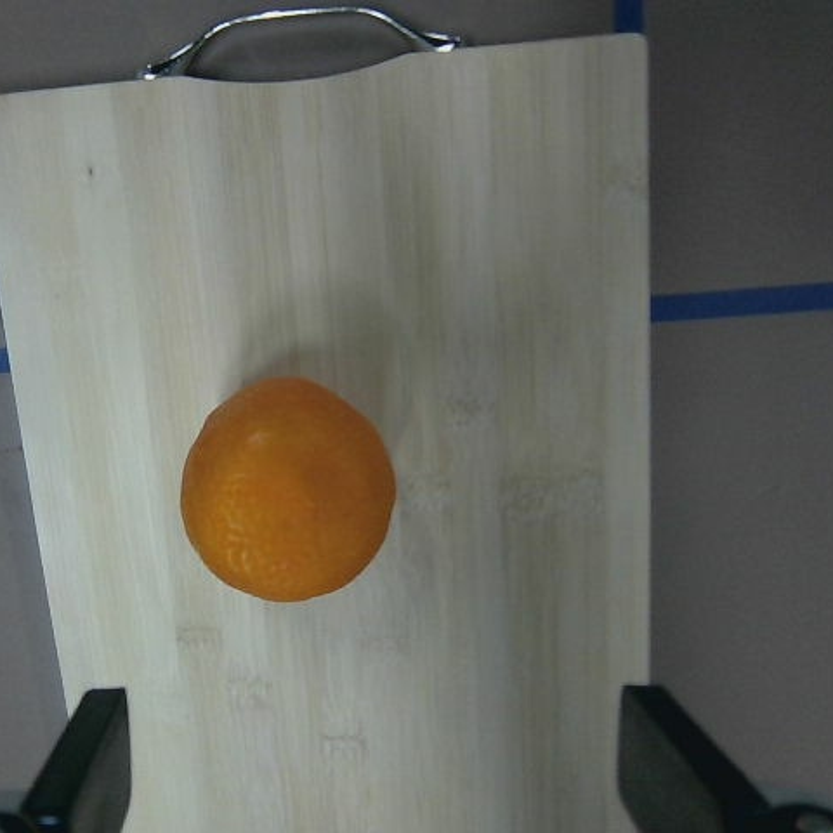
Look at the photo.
gripper-frame in-plane gripper move to the orange at (287, 485): 0.7 inches left, then 1.1 inches up
the bamboo cutting board at (410, 233) alignment move from the gripper's centerline: 1.0 inches right, then 4.3 inches up
measured depth of the bamboo cutting board at (410, 233): 11.4 inches
remaining TCP advance to the orange at (287, 485): 3.4 inches
